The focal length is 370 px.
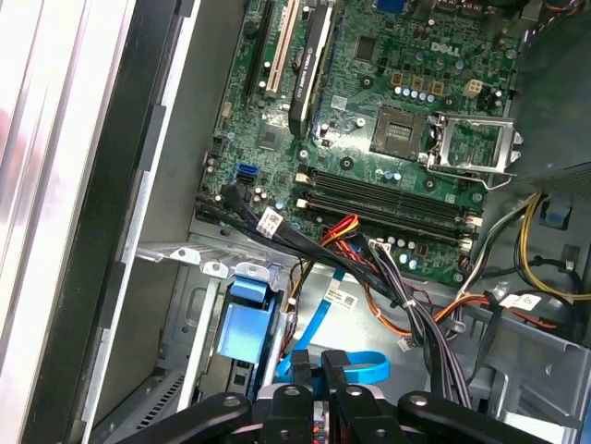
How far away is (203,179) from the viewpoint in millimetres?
322

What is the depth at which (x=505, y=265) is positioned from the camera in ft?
1.065

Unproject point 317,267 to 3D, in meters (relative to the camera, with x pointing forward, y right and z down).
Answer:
(0.333, 0.022, 0.038)

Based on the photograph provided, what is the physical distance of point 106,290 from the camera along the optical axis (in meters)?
0.169

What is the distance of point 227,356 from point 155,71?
13.9 centimetres

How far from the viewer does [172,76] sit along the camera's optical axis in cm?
17.2

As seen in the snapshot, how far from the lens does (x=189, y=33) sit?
0.567ft

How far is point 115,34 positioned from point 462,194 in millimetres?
352

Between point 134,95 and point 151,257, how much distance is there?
0.251 feet

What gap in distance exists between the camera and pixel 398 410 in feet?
0.360

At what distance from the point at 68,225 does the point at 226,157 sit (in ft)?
0.543

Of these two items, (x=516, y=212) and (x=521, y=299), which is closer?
(x=521, y=299)

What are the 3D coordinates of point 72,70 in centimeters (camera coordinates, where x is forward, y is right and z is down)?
(34.4, -21.0, -14.7)

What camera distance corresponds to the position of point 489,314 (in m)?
0.258

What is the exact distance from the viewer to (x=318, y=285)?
0.332 meters

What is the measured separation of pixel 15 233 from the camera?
0.343m

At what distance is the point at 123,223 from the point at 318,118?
205 mm

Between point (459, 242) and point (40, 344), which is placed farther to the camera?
point (40, 344)

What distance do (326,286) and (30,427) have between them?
22.6 cm

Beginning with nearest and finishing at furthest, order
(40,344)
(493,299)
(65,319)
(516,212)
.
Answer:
(65,319) < (493,299) < (516,212) < (40,344)

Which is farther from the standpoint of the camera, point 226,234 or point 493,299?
point 226,234

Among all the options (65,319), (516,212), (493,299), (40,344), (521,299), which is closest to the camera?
(65,319)

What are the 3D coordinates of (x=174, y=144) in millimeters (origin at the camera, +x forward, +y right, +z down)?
(232, -75, -51)
